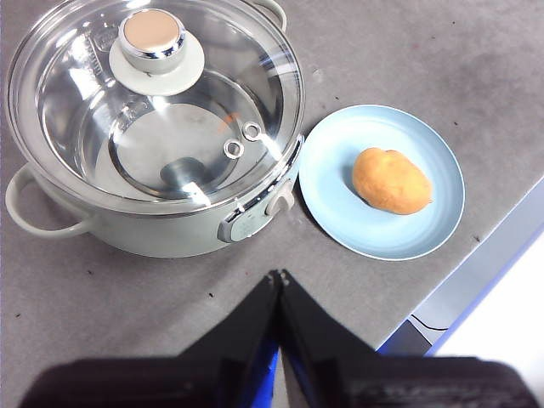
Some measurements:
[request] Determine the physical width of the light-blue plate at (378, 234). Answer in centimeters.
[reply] 19.3
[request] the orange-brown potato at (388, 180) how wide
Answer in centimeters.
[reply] 8.7
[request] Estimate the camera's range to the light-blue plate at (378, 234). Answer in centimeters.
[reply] 43.8
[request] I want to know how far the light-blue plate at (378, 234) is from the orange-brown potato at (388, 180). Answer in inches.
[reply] 2.5
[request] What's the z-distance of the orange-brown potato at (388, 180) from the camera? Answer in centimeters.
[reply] 41.4
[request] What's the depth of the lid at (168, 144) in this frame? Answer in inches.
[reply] 16.1
